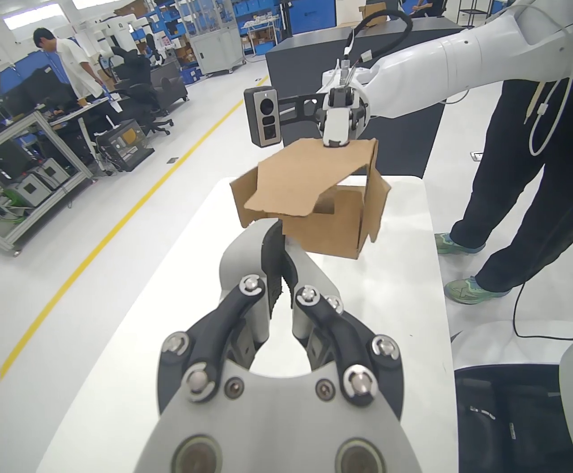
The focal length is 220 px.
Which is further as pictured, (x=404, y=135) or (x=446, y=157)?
(x=446, y=157)

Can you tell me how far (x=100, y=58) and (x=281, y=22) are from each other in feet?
13.30

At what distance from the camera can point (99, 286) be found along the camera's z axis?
56.34 inches

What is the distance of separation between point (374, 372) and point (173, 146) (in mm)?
3238

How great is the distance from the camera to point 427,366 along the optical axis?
287 mm

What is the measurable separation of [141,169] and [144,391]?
278.2 cm

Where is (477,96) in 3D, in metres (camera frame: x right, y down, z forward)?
(2.170, -1.545, 2.129)

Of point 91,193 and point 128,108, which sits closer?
point 91,193

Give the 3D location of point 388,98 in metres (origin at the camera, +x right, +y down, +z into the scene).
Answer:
(0.162, -0.206, 0.305)

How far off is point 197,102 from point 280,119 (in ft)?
14.78

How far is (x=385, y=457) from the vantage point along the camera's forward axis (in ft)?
0.14

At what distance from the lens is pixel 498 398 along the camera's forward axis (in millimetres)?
524

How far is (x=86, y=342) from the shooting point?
1183mm

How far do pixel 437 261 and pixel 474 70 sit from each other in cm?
30.2

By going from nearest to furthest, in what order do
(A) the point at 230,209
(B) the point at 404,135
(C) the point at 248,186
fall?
(C) the point at 248,186 → (A) the point at 230,209 → (B) the point at 404,135

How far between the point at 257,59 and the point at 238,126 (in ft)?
12.57

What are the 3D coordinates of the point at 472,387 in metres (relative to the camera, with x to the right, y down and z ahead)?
(0.552, 0.424, 0.554)

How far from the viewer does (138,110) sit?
2855mm

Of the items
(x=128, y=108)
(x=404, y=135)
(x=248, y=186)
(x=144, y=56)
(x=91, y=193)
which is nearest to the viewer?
(x=248, y=186)

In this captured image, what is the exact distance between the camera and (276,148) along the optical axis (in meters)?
2.16

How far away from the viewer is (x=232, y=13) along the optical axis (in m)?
4.44

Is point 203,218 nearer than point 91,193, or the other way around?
point 203,218

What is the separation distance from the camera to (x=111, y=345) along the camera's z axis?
41.3cm
